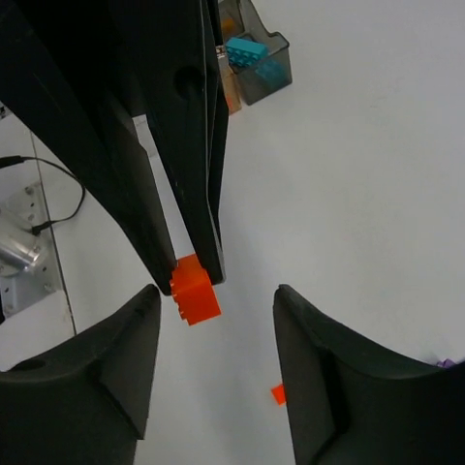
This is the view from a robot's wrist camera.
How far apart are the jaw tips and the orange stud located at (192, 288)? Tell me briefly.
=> The orange stud located at (192, 288) sits 0.6 in from the gripper's fingertips.
